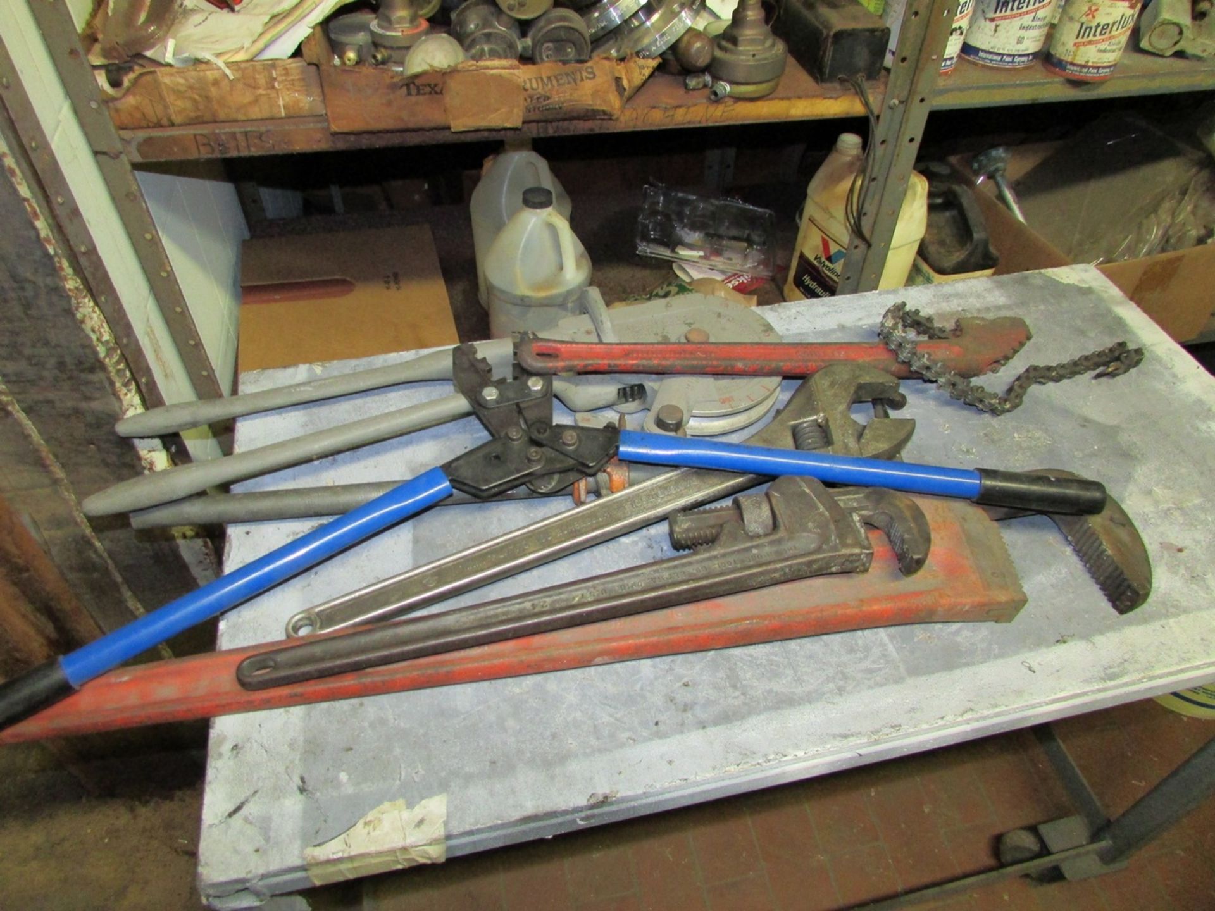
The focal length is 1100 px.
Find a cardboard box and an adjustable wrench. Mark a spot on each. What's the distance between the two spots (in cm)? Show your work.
Cardboard box: pixel (471, 93), depth ≈ 125.1 cm
Adjustable wrench: pixel (698, 575), depth ≈ 96.3 cm
Gap across the image ≈ 56.6 cm
Depth gap = 125.1 - 96.3 = 28.8 cm
Straight-line distance = √(gap across the image² + depth gap²) = √(56.6² + 28.8²) = 63.5 cm
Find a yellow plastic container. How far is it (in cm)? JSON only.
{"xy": [835, 229], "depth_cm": 159.4}
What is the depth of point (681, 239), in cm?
193.6
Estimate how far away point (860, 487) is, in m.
1.037
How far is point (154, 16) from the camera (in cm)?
121.2
